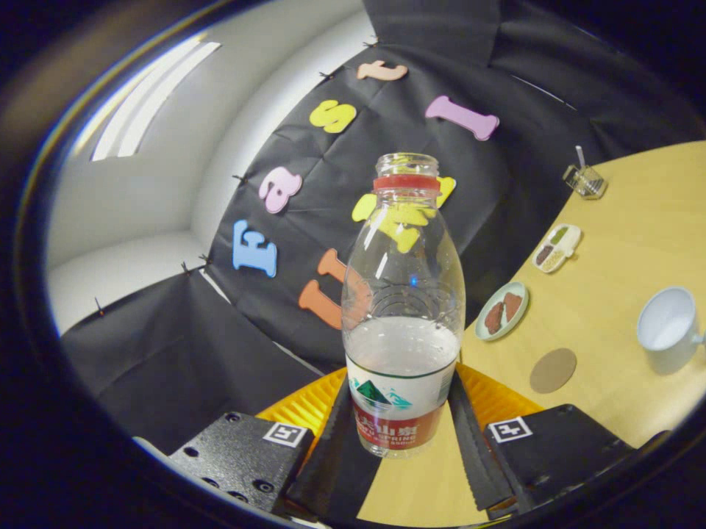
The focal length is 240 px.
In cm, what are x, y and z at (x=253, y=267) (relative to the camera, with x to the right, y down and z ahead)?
(-52.3, 1.1, 118.5)

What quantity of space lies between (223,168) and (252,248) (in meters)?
1.094

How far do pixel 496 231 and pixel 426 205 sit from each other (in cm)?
76.7

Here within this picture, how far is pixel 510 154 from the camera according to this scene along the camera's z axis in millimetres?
657

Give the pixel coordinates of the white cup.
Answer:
(671, 329)

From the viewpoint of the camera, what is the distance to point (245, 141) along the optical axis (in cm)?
152.9

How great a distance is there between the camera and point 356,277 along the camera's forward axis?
0.097 m

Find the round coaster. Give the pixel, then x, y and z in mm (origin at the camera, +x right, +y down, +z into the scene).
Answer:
(553,369), at (331, 209, 264)

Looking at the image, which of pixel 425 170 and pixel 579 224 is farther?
pixel 579 224

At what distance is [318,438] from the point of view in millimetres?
68

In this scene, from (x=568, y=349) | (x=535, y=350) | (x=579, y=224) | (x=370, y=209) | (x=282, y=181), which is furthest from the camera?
(x=282, y=181)

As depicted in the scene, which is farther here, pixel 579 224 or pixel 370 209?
pixel 370 209

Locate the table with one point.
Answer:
(654, 242)

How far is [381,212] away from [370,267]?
26 mm

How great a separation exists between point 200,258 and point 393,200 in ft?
5.485

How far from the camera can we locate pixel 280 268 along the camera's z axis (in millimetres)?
1102

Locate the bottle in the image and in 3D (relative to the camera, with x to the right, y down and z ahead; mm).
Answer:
(401,308), at (18, 19, 87)

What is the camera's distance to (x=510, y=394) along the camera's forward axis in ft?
0.254

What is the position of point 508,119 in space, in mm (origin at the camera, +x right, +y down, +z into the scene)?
(570, -684, 633)

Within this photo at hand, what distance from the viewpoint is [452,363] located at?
9.3 centimetres

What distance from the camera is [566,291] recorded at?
0.368 metres
